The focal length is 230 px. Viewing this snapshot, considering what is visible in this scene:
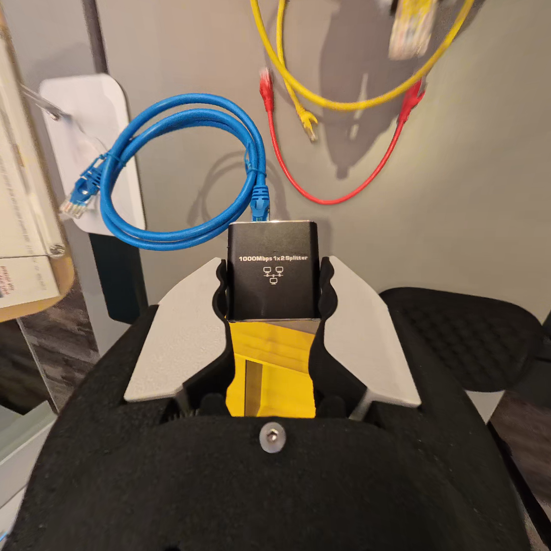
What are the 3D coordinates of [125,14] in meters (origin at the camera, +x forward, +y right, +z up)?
(0.285, -0.185, 0.322)

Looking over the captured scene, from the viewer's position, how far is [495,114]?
219 millimetres

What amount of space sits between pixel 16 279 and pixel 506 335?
1.805 feet

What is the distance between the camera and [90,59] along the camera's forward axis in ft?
1.05

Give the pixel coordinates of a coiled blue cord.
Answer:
(179,167)

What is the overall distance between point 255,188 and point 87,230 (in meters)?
0.44

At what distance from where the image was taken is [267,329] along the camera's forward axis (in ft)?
1.18

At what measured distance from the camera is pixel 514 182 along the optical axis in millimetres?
232

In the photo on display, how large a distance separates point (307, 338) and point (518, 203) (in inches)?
11.12

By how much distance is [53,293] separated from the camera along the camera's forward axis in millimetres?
278

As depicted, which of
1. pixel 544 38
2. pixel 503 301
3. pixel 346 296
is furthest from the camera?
pixel 503 301

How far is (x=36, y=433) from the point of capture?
7.848 ft

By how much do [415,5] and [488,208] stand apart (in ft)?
0.82

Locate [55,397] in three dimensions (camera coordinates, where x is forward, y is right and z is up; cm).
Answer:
(248.3, -236.0, -130.9)

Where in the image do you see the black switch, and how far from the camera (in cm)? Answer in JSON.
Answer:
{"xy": [271, 269], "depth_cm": 12.7}

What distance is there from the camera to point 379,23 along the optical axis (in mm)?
222

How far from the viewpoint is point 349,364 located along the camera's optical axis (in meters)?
0.07

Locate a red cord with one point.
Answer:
(329,202)

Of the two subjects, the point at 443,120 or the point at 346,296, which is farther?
the point at 443,120

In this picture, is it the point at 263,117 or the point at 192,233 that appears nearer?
the point at 192,233
